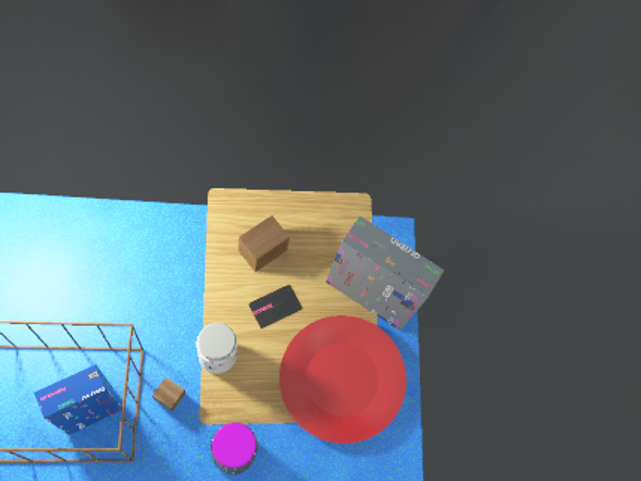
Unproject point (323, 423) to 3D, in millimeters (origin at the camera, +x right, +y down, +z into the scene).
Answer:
(6, 318, 1303)

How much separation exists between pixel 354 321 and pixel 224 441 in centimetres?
32.9

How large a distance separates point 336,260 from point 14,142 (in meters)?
1.264

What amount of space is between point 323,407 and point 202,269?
335mm

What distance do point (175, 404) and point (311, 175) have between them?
1071mm

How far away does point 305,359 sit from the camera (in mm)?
1345

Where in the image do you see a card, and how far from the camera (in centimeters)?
(275,306), 138.1 centimeters

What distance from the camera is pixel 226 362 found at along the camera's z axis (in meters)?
1.258

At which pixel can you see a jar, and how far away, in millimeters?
(217, 348), 1234 millimeters

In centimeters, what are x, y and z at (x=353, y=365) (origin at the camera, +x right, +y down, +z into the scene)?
(6.0, 22.6, 135.4)

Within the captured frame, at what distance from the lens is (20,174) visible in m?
2.110

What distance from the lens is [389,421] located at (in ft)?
4.296

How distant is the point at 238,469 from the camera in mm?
1184

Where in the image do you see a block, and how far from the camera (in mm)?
(263, 244), 1349 mm

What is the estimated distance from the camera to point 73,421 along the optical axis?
1.196m

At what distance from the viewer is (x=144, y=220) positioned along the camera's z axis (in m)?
1.416

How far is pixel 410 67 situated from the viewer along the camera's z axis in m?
2.396

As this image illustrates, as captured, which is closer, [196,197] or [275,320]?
[275,320]

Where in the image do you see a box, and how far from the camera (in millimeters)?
[78, 401], 1103 millimeters

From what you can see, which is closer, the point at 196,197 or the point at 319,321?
the point at 319,321

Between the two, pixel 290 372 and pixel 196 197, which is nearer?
pixel 290 372
